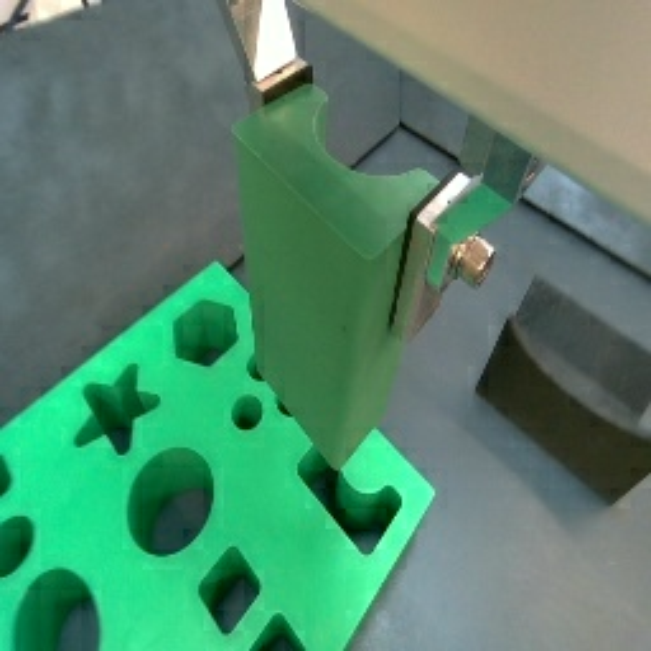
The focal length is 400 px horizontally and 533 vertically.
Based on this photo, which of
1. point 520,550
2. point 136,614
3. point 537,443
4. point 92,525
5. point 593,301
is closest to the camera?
point 136,614

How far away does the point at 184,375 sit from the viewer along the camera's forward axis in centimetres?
29.2

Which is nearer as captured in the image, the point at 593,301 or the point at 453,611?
the point at 453,611

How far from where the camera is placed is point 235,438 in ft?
0.882

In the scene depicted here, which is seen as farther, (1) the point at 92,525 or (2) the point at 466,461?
(2) the point at 466,461

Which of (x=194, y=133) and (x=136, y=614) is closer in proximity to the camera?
(x=136, y=614)

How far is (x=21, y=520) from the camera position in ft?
0.787

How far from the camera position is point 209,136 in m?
0.400

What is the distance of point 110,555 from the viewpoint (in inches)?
8.99

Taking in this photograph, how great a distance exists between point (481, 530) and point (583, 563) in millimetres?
73

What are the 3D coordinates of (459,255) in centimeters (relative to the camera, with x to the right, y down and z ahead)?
(3.6, -1.4, 10.3)

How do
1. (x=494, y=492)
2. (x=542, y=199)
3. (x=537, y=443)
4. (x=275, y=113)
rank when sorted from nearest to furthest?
1. (x=275, y=113)
2. (x=494, y=492)
3. (x=537, y=443)
4. (x=542, y=199)

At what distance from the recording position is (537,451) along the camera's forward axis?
32.8 cm

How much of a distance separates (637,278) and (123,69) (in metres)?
0.549

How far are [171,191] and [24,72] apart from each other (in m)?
0.125

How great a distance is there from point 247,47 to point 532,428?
12.38 inches

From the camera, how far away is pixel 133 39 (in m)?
0.353

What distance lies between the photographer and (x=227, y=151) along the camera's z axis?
413 mm

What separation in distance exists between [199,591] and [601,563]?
280 millimetres

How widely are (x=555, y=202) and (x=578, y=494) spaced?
0.278 meters

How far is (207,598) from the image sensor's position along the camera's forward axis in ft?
0.773

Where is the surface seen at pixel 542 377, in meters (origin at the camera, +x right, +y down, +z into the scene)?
(0.171, 0.028, 0.301)

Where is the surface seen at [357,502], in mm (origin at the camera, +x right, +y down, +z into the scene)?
(26, 86, 264)
